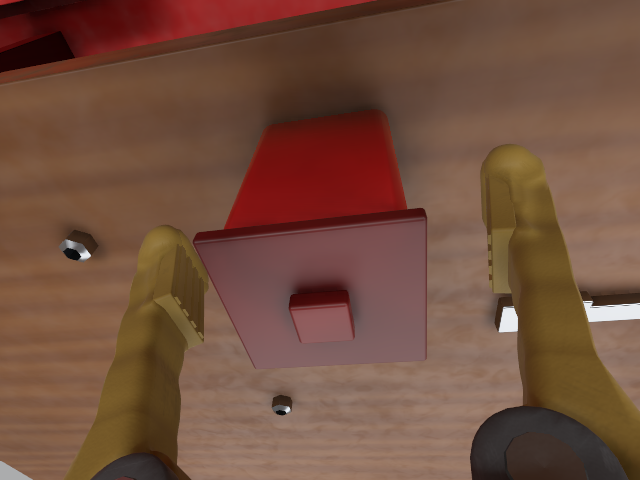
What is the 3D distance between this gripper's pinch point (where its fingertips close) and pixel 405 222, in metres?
0.034

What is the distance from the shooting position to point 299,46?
239 mm

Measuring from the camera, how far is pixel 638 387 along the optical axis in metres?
0.458

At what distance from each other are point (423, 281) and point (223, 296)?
9.5 centimetres

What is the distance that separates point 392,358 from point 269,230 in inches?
4.15

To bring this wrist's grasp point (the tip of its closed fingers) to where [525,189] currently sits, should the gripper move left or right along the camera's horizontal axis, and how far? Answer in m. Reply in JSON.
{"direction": "right", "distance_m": 0.051}

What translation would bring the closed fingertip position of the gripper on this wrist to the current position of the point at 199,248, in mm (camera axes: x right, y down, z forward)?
(-56, 10, 30)

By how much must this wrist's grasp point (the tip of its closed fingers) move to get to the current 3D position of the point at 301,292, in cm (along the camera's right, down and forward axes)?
(-1.2, 3.2, 4.5)

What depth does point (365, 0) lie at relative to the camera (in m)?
0.766

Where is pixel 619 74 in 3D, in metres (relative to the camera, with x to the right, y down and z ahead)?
(0.189, -0.104, 0.240)

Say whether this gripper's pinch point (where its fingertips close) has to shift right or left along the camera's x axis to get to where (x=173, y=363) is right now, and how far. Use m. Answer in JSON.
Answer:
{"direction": "left", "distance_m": 0.043}

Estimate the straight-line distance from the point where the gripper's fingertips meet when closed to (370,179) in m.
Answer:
0.061

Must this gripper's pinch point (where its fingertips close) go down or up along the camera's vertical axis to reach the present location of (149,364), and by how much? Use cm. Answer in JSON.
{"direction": "down", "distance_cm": 3.6}

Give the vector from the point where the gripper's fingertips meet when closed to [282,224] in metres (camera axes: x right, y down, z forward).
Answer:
(-0.020, 0.000, 0.026)

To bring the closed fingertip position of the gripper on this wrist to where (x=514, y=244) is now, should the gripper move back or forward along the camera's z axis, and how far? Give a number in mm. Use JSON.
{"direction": "back", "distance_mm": 47}

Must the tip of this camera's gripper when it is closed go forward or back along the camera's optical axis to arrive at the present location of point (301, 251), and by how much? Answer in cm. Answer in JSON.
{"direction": "forward", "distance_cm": 2.8}

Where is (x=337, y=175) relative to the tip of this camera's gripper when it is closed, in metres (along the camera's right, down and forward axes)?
(0.005, -0.026, 0.061)

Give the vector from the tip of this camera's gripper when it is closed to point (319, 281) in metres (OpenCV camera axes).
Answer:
(-0.004, 0.026, 0.039)

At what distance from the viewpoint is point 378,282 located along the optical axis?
6.83 inches

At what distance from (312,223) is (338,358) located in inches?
3.63
